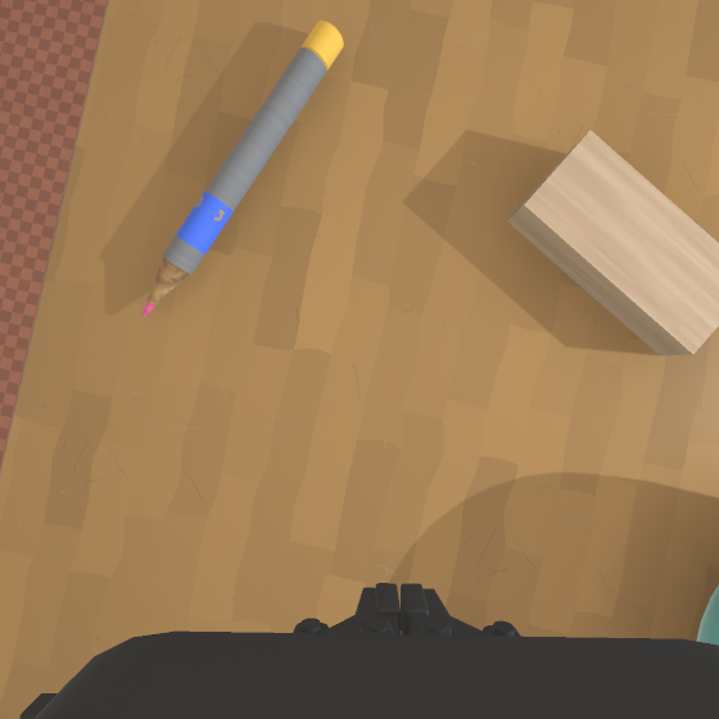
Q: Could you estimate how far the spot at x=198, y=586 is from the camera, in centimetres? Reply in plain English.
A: I'd say 20.5 centimetres.
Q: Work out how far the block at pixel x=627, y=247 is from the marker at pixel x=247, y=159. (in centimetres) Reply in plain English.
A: Around 15.5 centimetres.
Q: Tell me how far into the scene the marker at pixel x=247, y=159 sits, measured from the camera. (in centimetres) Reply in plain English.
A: Roughly 19.3 centimetres.
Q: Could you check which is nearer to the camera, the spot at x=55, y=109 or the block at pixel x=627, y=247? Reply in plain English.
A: The block at pixel x=627, y=247, by the look of it.
